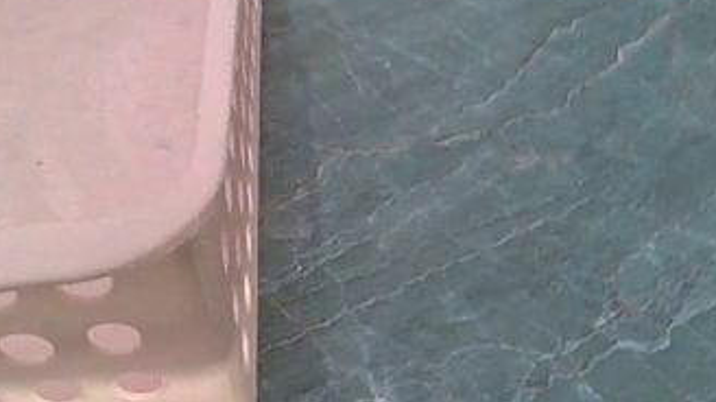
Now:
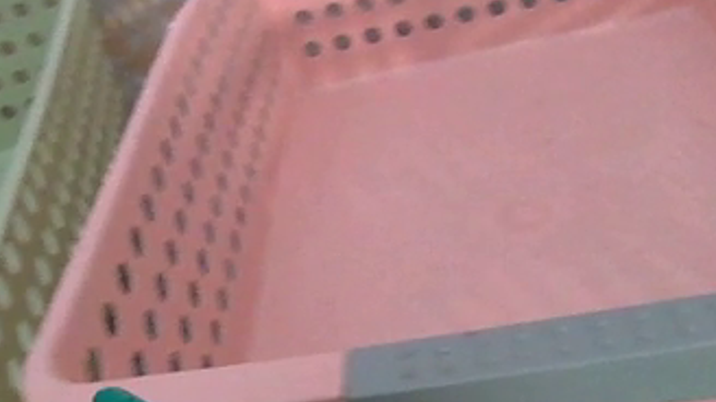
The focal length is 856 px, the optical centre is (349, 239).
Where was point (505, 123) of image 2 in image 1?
[3, 4]
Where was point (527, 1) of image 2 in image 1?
out of view
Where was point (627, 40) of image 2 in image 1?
out of view
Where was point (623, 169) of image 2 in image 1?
[83, 68]
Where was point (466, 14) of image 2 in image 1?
out of view
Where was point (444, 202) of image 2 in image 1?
out of view
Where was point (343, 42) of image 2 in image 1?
out of view
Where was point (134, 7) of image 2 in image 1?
out of view
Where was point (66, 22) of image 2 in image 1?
out of view
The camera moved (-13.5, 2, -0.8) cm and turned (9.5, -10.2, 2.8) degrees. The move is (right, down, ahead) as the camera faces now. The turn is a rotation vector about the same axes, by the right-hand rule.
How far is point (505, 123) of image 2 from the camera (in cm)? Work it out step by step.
Match in image 1: (3, 4)
Lens distortion: small
With the camera's turn undone = (3, 4) rotated by (-9.5, 10.2, -2.8) degrees = (171, 172)
Disparity in x = 171 − 505 = -334 px
Pixels from centre = 171 − 349 = -178 px
Depth = (focal length × move right − pixels from centre × move ahead) ÷ disparity = (856 × (-13.5) − (-178) × (-0.8)) ÷ (-334) = (-11556 − 142.4) ÷ (-334) = -11698.4 ÷ (-334) = 35.0 cm
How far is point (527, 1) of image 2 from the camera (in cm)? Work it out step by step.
Match in image 1: out of view, so can't triangulate
Estimated depth ≈ 39.7 cm
